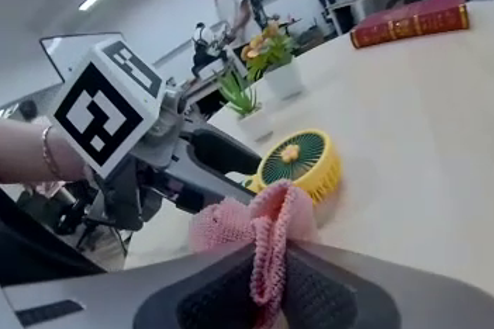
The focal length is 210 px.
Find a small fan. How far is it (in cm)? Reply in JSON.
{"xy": [306, 159], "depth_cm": 18.9}
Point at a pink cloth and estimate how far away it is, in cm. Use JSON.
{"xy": [277, 214], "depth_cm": 10.2}
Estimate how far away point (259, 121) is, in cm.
33.3
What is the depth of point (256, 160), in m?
0.23
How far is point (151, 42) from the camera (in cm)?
405.2
